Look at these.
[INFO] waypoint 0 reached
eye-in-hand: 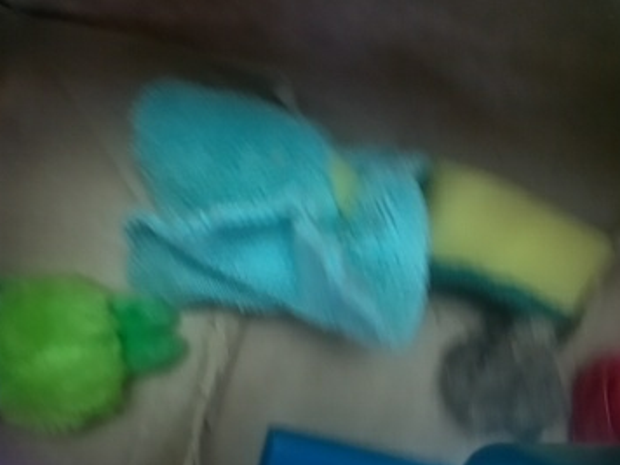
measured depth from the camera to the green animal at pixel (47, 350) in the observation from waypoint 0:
14.7 cm
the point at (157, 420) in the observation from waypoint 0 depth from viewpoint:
17.4 cm
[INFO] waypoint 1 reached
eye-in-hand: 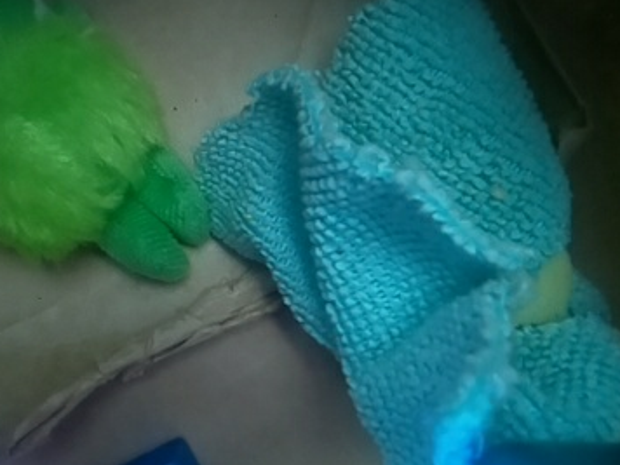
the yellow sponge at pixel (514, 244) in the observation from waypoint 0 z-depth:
16.5 cm
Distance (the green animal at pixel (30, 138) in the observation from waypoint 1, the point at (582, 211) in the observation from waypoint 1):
12.1 cm
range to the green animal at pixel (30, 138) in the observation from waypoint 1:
9.6 cm
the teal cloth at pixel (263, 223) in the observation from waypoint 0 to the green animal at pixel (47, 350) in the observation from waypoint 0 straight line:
7.0 cm
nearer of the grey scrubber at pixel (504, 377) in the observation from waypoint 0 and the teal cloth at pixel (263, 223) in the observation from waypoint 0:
The teal cloth
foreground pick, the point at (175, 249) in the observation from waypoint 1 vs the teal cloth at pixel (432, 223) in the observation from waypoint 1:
The teal cloth at pixel (432, 223) in the observation from waypoint 1
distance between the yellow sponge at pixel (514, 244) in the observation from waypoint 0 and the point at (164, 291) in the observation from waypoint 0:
9.9 cm
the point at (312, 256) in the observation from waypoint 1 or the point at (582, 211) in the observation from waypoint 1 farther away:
The point at (582, 211) in the observation from waypoint 1
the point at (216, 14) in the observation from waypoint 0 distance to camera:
18.2 cm
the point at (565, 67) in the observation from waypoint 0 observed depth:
18.4 cm
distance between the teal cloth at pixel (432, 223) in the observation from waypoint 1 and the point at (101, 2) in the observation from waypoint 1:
9.5 cm
